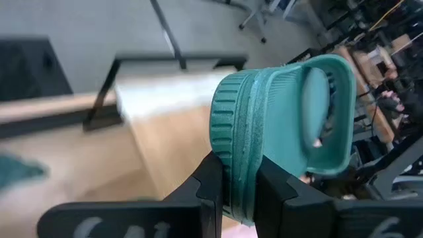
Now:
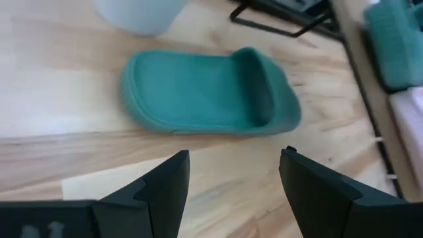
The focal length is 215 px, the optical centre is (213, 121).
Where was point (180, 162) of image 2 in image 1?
on the gripper
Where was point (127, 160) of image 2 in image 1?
out of view
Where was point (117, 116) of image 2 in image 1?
out of view
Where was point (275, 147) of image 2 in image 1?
out of view
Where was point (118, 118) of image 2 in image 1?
out of view
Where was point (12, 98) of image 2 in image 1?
out of view
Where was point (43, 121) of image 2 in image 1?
out of view
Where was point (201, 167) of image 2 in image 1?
out of view
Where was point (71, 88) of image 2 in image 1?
out of view
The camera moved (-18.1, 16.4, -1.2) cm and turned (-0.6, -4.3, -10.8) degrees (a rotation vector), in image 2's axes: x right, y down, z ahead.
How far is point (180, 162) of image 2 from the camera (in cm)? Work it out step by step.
In image 1: it moves with the camera, so can't triangulate
Depth by eye ≈ 8.8 cm
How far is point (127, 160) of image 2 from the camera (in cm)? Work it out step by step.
In image 1: out of view, so can't triangulate
Depth by eye ≈ 18.9 cm
